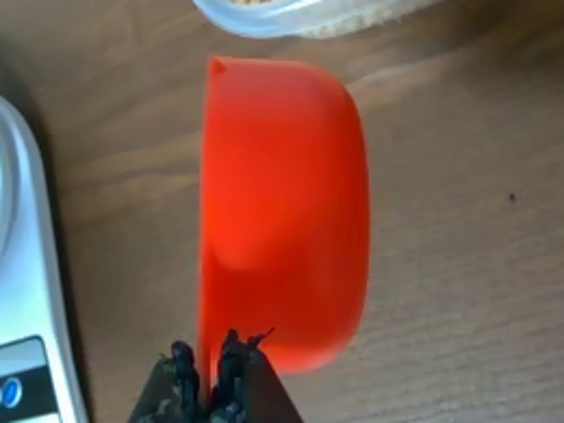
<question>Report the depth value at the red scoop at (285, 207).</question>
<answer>11.3 cm</answer>
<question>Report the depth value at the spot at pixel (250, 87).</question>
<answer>12.2 cm</answer>
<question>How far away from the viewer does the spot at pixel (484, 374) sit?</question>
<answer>28.3 cm</answer>
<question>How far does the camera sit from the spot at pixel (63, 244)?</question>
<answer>37.1 cm</answer>
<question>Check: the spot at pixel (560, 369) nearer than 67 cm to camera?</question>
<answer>yes</answer>
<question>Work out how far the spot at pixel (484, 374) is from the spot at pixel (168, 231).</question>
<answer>15.5 cm</answer>
